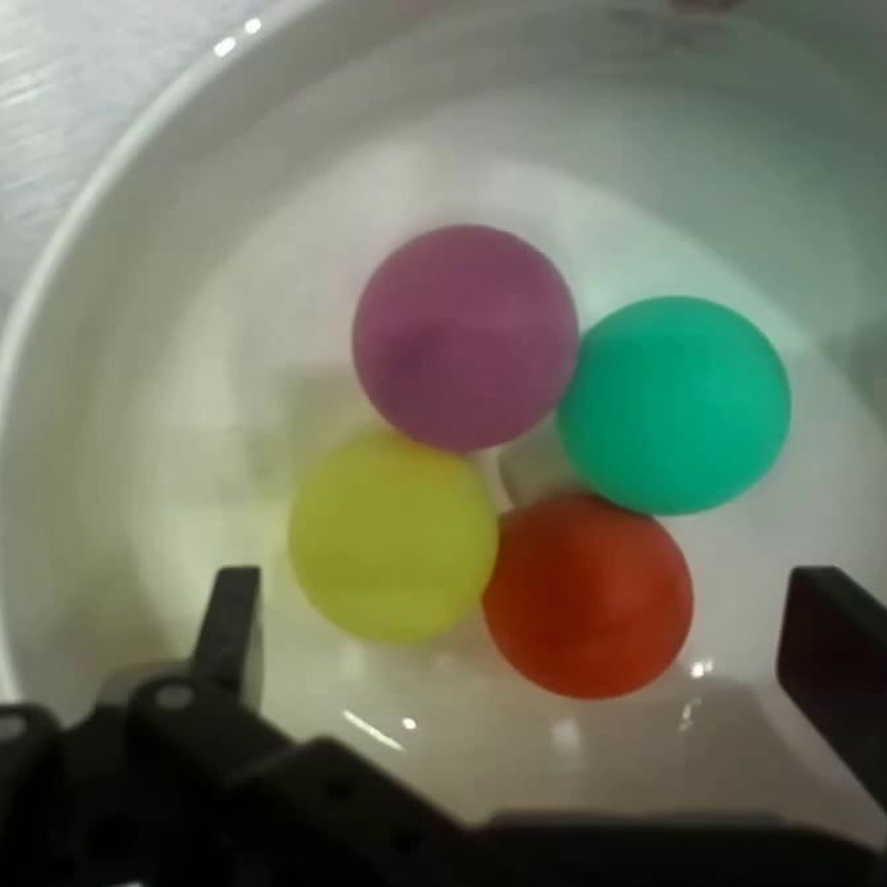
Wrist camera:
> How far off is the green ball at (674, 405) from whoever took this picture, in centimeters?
around 16.1cm
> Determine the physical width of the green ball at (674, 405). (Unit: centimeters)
around 3.7cm
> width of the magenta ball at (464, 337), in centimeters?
around 3.9cm
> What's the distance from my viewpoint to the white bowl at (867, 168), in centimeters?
around 15.3cm
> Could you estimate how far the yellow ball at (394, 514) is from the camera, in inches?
around 6.9in
